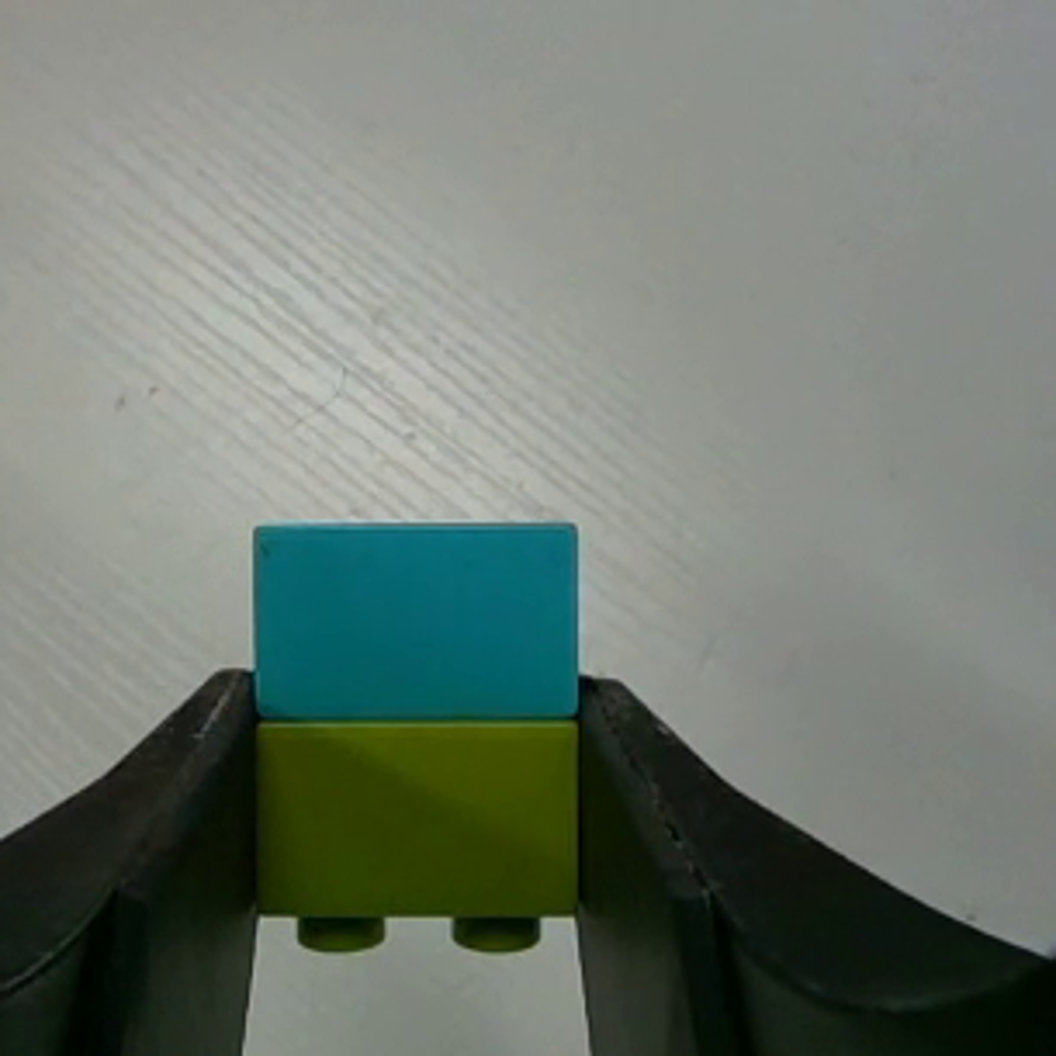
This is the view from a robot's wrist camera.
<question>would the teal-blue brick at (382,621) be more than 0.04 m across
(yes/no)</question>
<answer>No.</answer>
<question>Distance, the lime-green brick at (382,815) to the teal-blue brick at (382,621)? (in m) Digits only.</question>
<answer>0.019</answer>
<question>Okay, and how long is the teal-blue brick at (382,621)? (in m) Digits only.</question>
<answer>0.031</answer>
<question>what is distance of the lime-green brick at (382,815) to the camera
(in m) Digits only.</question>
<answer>0.131</answer>
